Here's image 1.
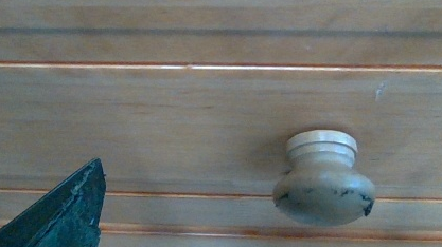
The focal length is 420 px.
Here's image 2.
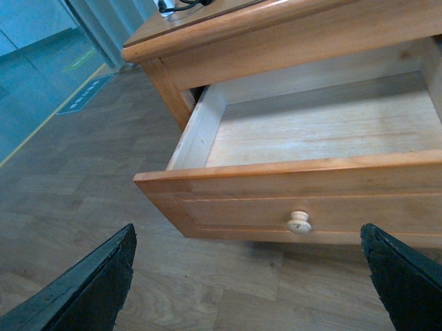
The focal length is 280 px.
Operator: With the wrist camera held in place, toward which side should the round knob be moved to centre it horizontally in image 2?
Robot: left
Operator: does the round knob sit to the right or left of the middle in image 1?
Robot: right
